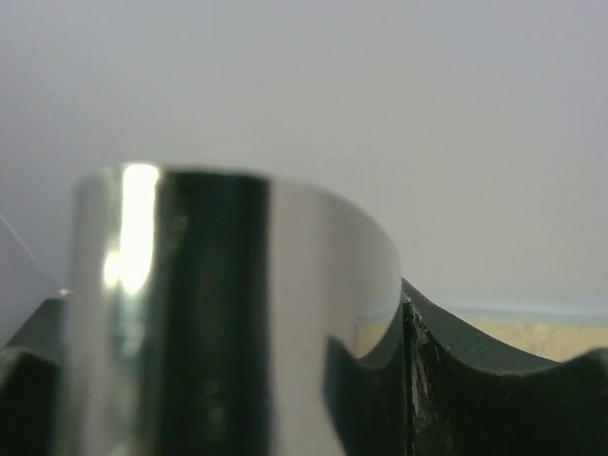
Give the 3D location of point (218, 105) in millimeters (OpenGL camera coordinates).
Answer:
(-113, 163, -560)

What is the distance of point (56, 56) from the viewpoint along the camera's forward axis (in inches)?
22.39

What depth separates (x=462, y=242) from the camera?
0.61 m

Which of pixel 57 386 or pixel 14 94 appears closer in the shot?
pixel 57 386

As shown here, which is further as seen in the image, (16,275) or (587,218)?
(16,275)

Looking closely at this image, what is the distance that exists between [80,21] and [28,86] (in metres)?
0.15

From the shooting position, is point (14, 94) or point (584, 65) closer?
point (584, 65)

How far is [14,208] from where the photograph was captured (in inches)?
30.82

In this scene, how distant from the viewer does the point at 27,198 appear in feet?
2.49

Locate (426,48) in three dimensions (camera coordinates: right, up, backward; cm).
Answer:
(13.7, 20.1, -45.8)

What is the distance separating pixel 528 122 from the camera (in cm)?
47.7

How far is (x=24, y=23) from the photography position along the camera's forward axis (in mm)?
550

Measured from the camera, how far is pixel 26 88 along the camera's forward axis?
24.08 inches

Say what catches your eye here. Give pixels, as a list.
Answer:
- shiny metal band [199,285]

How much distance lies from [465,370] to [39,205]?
86.4cm

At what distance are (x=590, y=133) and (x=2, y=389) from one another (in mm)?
578

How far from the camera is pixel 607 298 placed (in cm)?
60.6

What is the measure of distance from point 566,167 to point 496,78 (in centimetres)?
15.2
